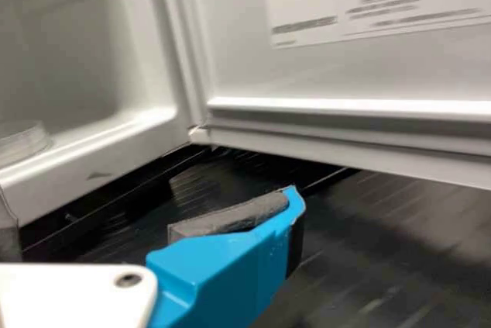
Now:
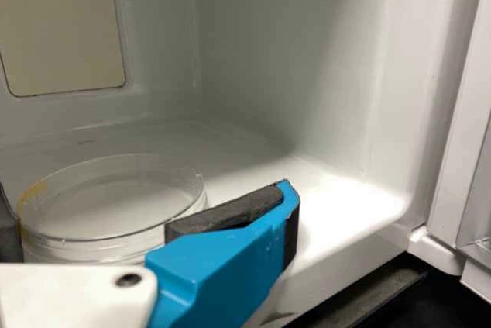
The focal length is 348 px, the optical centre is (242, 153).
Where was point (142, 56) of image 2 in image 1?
out of view
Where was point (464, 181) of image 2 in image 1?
[191, 86]
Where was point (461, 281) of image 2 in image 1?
[212, 143]
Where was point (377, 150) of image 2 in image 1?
[152, 86]
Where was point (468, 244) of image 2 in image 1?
[206, 120]
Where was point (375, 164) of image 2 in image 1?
[154, 94]
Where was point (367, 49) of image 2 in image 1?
[126, 28]
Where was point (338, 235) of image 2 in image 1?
[131, 131]
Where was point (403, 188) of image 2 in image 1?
[169, 102]
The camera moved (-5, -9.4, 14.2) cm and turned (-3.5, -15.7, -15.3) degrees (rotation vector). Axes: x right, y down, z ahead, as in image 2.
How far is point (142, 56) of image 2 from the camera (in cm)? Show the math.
Match in image 1: out of view, so can't triangulate
Estimated depth: about 36.7 cm
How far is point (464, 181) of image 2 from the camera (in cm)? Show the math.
Match in image 1: (191, 86)
Lens distortion: small
Corrected for the turn = (191, 86) rotated by (3.5, 15.7, 15.3) degrees = (309, 65)
Disparity in x = 309 - 464 = -155 px
Pixels from centre = 309 - 242 = 67 px
Depth = (focal length * move right - pixels from centre * move ahead) / disparity = (348 * (-5) - 67 * 14.2) / (-155) = (-1740 - 951.4) / (-155) = -2691.4 / (-155) = 17.4 cm
